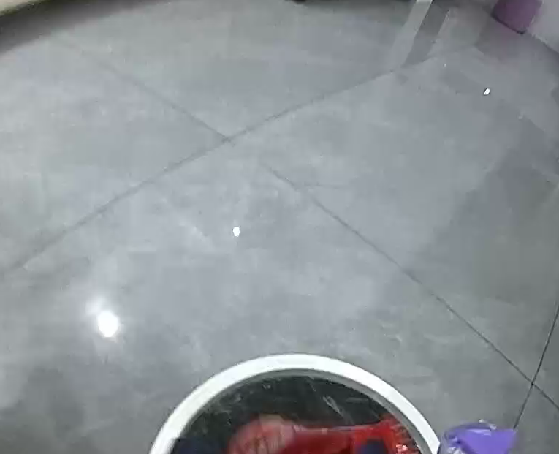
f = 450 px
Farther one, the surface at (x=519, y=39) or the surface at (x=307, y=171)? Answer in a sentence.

The surface at (x=519, y=39) sits farther back.

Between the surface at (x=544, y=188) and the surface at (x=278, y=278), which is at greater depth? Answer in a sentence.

That would be the surface at (x=544, y=188).

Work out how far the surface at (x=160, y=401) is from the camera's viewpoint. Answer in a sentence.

It's about 55.8 cm away.

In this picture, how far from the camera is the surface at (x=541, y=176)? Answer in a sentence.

Its depth is about 129.5 cm.

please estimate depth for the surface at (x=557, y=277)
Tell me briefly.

About 96.2 cm.

